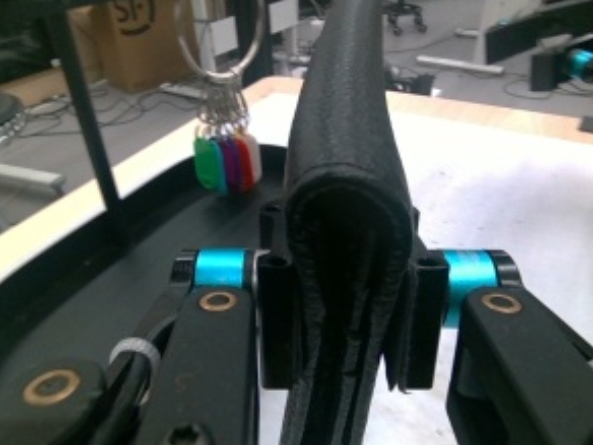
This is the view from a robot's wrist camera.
Prompt: Which would the camera see as farther away: the folded black wallet at column 344, row 189 or point column 524, row 116?
Response: Point column 524, row 116.

Prompt: Order point column 338, row 370 and point column 98, row 37 by distance to the camera: which is closest?
Response: Point column 338, row 370.

Prompt: What's the spatial distance between point column 524, row 116 and the folded black wallet at column 344, row 189 in mm? Roughly is fine. Write numbers in words.
Response: Five hundred fifty-seven millimetres.

Prompt: Between point column 179, row 246 and point column 17, row 328, which is at greater depth?
Response: Point column 179, row 246.

Prompt: Point column 220, row 187 or point column 55, row 120, farther from camera?
Response: Point column 55, row 120.

